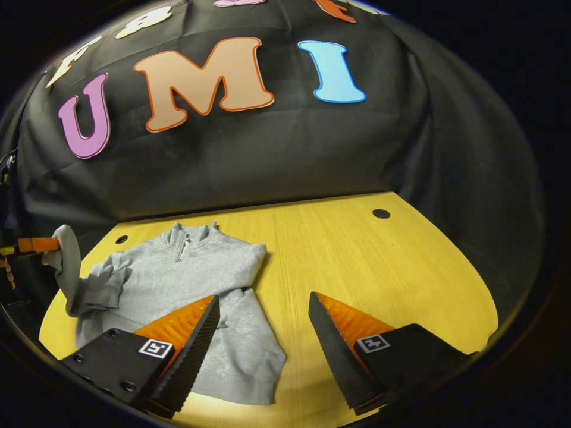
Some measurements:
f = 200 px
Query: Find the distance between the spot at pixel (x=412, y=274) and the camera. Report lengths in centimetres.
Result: 31.4 cm
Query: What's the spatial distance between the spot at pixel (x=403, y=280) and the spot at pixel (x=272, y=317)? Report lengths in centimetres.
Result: 26.3 cm
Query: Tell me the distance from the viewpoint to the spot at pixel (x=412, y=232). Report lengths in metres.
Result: 0.432 m
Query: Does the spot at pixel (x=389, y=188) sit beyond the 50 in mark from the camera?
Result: no
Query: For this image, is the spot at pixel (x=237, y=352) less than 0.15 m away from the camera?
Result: no
